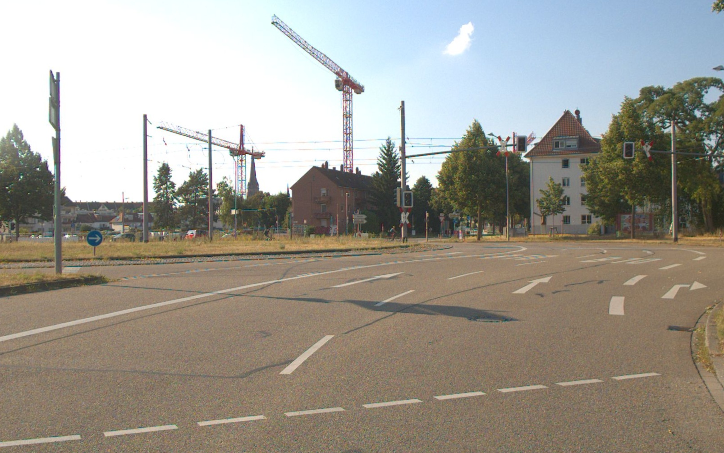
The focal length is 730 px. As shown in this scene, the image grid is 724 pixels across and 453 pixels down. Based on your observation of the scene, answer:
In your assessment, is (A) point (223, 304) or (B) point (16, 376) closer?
(B) point (16, 376)

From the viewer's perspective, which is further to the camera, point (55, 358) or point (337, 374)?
point (55, 358)

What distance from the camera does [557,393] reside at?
6.67 m

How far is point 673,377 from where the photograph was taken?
731 cm

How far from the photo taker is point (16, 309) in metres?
12.9

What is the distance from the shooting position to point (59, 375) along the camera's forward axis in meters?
7.42

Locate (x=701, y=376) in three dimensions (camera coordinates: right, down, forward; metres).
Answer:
(3.43, 1.45, 7.36)

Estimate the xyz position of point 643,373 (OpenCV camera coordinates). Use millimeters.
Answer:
(2891, 1438, 7481)

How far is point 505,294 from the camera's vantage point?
50.9 feet

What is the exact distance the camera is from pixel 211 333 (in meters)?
10.3

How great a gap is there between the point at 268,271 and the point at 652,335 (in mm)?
14259

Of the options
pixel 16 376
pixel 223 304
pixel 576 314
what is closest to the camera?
pixel 16 376

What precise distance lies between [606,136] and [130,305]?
56.0 meters

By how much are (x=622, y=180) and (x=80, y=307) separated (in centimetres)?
5256

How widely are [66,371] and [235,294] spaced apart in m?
8.33

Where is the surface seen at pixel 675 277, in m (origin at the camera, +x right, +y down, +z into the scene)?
(8.29, 1.29, 19.21)

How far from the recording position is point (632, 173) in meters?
60.0

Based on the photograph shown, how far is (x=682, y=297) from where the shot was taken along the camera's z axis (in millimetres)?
14828

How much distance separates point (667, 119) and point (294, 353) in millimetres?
67411

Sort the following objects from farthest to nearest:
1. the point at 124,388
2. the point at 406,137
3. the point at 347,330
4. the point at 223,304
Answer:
the point at 406,137 > the point at 223,304 > the point at 347,330 > the point at 124,388

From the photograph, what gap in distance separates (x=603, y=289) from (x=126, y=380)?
12.0 meters

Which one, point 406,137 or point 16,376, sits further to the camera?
point 406,137

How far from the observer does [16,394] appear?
6504 mm
